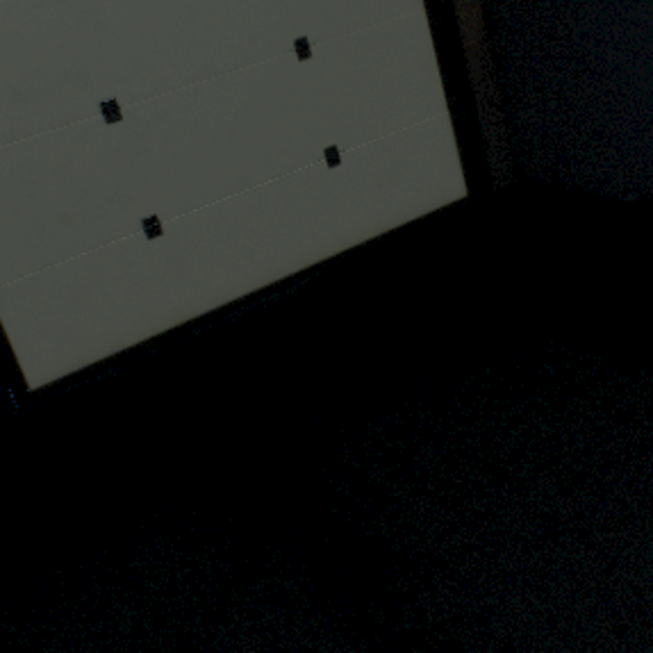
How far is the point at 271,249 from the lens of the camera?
132 inches

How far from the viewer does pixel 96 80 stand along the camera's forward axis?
109 inches

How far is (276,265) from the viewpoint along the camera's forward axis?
3376 mm

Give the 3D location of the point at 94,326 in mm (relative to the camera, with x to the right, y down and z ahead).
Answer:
(-978, -21, 3085)

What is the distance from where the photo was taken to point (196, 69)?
9.62ft

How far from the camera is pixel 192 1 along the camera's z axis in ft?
9.30

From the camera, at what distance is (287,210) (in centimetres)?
332

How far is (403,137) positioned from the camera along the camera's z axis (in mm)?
3476

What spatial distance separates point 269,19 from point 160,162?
31.2 inches

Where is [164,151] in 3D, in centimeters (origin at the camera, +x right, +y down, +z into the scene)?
(-69, -75, 298)

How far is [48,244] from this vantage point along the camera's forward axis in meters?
2.90

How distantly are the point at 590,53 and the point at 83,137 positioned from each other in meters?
2.19

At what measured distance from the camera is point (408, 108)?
344 cm

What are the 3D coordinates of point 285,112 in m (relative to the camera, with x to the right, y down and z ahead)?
(-0.19, -0.98, 3.17)

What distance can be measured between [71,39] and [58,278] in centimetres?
96
